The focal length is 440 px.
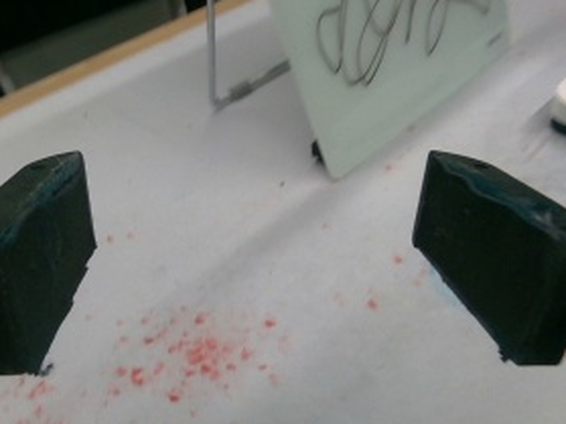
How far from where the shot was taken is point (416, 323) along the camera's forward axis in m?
0.192

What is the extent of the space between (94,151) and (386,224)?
0.712ft

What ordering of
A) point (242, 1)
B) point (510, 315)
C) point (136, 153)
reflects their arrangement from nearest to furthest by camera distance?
point (510, 315) → point (136, 153) → point (242, 1)

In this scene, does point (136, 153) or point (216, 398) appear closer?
point (216, 398)

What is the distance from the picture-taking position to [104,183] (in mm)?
286

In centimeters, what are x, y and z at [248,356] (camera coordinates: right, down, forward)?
(-1.5, 6.1, 18.6)

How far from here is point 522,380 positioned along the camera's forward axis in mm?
171

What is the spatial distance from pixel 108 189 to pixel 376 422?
210mm

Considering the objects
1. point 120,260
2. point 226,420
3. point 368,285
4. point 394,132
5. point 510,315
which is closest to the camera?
point 510,315

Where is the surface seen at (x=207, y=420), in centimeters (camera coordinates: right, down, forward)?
(-2.9, 8.0, 16.6)

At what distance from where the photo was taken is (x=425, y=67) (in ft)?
0.984

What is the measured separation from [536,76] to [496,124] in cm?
7.1

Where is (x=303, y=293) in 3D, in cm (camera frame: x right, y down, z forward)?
(0.9, 3.8, 20.8)

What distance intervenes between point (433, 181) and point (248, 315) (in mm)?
123

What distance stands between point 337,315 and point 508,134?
16.8 cm

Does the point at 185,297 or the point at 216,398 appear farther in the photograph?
the point at 185,297

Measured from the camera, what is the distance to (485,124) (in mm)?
292

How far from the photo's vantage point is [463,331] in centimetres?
18.7

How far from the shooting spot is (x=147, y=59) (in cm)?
43.7

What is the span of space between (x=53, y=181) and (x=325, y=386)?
132mm

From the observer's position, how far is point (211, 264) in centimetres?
22.5

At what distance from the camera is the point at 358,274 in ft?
0.700

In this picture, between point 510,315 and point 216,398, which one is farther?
point 216,398
